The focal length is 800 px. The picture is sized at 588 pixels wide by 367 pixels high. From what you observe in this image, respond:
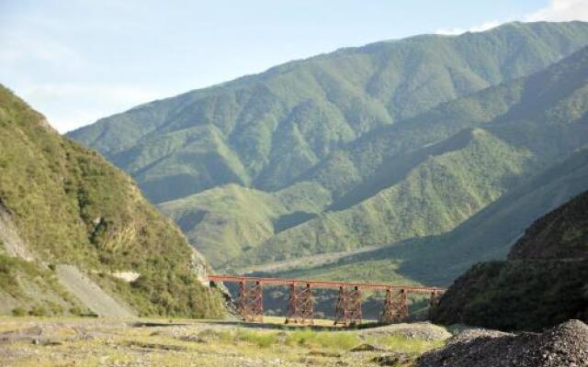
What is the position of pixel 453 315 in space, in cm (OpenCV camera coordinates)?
(1284, 1062, 6469)

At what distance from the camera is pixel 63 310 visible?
244 ft

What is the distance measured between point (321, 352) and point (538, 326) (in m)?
17.8

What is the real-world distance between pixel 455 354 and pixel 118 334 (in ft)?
83.8

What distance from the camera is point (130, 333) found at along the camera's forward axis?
5284cm

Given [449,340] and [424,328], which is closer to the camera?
[449,340]

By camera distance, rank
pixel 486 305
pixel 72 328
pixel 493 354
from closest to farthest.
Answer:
1. pixel 493 354
2. pixel 72 328
3. pixel 486 305

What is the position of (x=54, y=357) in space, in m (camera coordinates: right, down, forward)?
(-10.31, 7.50, 34.59)

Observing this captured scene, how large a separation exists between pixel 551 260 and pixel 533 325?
10.7 metres

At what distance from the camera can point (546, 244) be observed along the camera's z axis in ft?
255

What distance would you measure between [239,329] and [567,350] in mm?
32694

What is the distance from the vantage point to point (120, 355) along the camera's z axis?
36281mm

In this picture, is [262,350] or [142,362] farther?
[262,350]

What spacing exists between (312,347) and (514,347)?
19610mm

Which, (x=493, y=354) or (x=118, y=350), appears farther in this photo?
(x=118, y=350)

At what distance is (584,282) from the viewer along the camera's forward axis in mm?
54312

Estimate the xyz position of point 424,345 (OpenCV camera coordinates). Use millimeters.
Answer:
(7883, 9833, 48688)

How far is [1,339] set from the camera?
4125 centimetres

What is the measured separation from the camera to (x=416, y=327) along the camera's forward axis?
56.2 metres

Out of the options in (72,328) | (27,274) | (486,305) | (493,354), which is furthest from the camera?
(27,274)

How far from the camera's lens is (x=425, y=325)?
191 ft

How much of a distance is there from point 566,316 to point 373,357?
58.0 ft

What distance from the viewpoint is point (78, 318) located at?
221 feet
